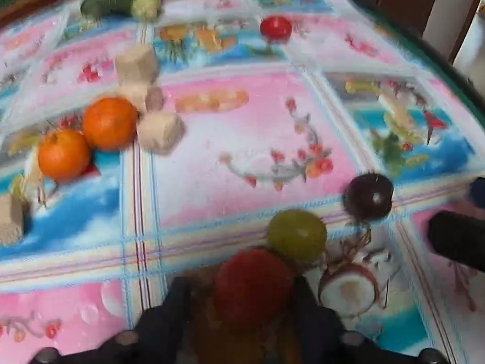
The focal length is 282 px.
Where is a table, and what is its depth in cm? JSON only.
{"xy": [197, 180], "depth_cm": 15.5}
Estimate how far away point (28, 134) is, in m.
0.178
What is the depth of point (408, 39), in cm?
29.4
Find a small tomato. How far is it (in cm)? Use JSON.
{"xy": [275, 28], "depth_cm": 22.8}
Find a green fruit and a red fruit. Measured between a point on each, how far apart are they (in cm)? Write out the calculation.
Green fruit: pixel (297, 234), depth ≈ 11.9 cm
Red fruit: pixel (254, 285), depth ≈ 10.1 cm
Gap across the image ≈ 2.6 cm
Depth gap = 11.9 − 10.1 = 1.8 cm
Straight-line distance = √(gap across the image² + depth gap²) = √(2.6² + 1.8²) = 3.2 cm
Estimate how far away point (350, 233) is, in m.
0.141
